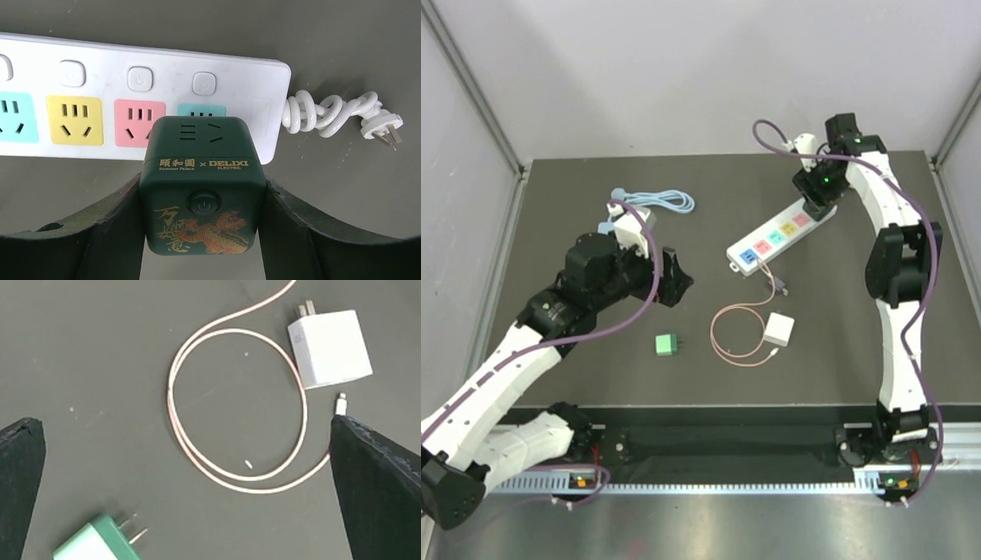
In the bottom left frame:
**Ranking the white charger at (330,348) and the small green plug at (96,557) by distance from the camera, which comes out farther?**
The white charger lies farther out.

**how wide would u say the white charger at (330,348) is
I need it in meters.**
About 0.058 m, judging by the image.

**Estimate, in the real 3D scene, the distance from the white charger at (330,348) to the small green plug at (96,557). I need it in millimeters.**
About 239 mm.

